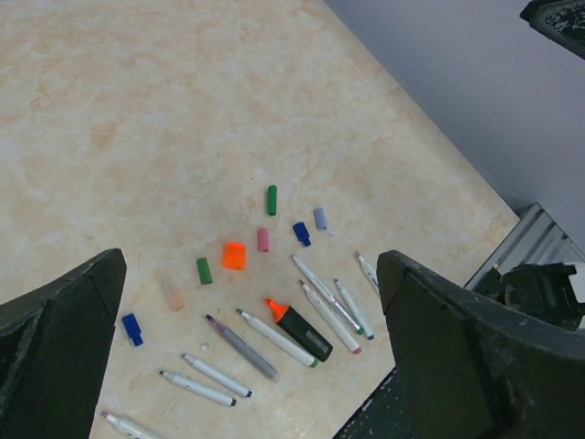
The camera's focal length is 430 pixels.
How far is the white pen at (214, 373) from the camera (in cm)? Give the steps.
True size ≈ 8.4 cm
Endpoints: (183, 355), (250, 395)
Size in pixels = √((250 - 183)² + (395 - 355)²) = 78 px
Distance = focal length × true size / size in pixels = 430 × 8.4 / 78 = 46.3 cm
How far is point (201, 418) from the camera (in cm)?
44.0
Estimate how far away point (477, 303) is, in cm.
9.6
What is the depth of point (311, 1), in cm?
83.8
